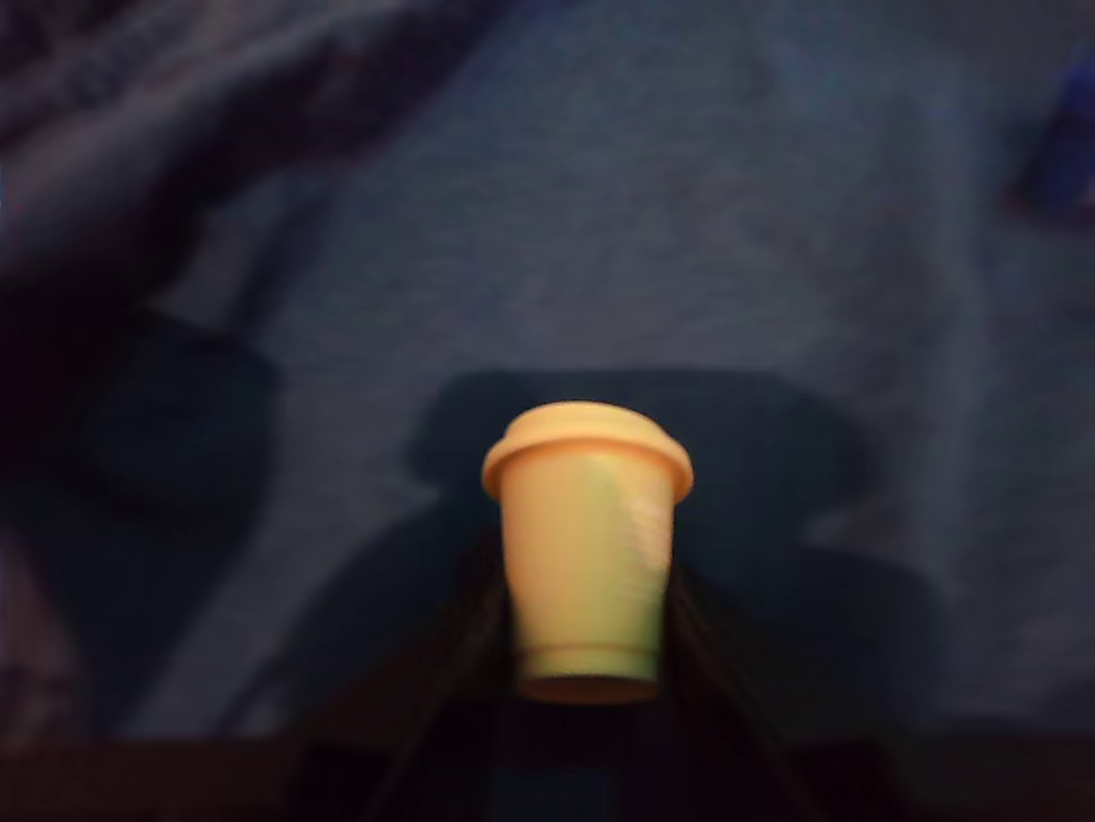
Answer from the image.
Query: Please tell me the depth of the cup @ [587, 478] as seen from the camera. (in inches)
Result: In camera coordinates, the cup @ [587, 478] has a depth of 4.7 inches.
Query: The cup @ [587, 478] — how long is it? (in inches)
Result: Based on the photo, the length of the cup @ [587, 478] is estimated at 1.8 inches.
Query: How far should the jaws open to grab the cup @ [587, 478]? (in inches)
Result: From the image, the width of the cup @ [587, 478] is estimated at 1.0 inches.
